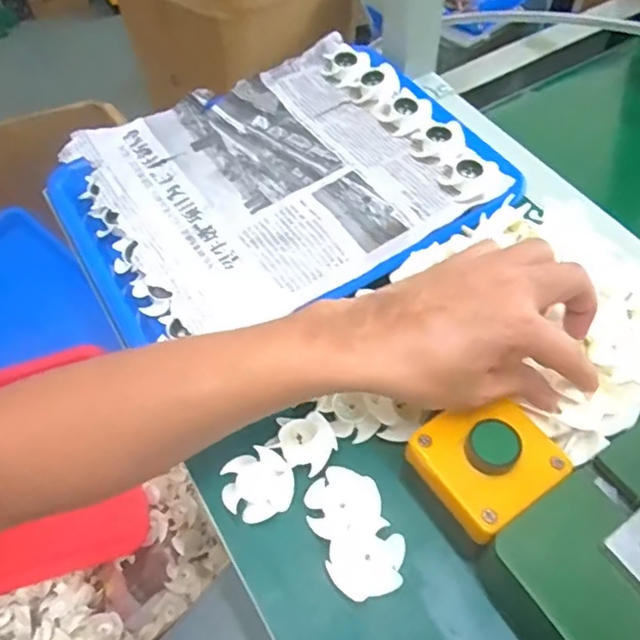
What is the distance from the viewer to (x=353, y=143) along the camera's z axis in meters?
0.53

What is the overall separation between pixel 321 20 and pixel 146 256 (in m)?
1.19

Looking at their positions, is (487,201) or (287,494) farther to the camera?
(487,201)

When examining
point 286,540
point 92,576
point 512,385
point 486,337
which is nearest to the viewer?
point 486,337

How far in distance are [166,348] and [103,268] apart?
193mm

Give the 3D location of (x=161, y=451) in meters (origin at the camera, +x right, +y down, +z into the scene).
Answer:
(-0.085, 0.071, 0.322)

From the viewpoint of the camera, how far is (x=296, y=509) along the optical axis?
36.9cm

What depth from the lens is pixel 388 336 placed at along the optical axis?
0.29 meters

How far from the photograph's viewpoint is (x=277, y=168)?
19.84 inches

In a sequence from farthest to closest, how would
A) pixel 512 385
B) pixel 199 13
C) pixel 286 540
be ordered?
pixel 199 13, pixel 286 540, pixel 512 385

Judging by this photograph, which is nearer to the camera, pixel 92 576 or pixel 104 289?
pixel 104 289

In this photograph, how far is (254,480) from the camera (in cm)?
37.4

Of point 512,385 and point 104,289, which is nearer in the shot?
point 512,385

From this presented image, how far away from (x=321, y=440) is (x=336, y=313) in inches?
4.13

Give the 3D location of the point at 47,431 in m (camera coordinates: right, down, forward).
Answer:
(-0.133, 0.055, 0.293)

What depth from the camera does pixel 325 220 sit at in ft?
1.55

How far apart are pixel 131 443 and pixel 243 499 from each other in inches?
3.61

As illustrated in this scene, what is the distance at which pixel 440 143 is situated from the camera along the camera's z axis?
0.50m

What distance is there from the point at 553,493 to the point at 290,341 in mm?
161

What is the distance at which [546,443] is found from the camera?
33.8 cm

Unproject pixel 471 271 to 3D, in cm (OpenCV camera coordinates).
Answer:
(8.3, -2.7, 32.8)

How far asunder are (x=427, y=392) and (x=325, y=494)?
0.351 feet

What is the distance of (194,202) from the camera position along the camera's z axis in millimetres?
494
